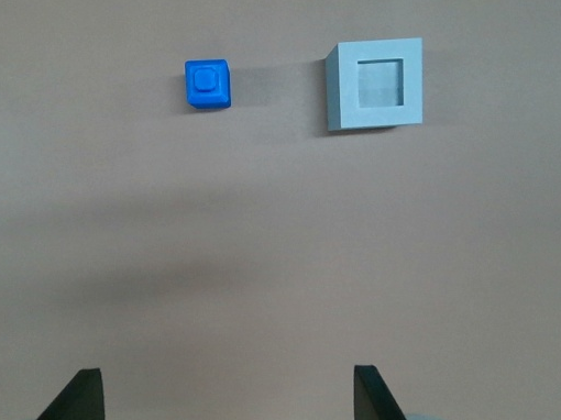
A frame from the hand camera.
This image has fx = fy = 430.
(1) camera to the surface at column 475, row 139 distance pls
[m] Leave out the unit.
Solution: 0.559
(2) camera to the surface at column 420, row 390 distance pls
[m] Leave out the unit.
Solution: 0.604
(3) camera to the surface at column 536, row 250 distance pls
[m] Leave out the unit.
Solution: 0.586
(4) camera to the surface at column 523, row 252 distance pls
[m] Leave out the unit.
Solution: 0.585
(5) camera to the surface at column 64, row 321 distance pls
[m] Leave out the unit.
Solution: 0.553
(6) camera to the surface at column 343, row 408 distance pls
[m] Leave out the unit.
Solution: 0.599
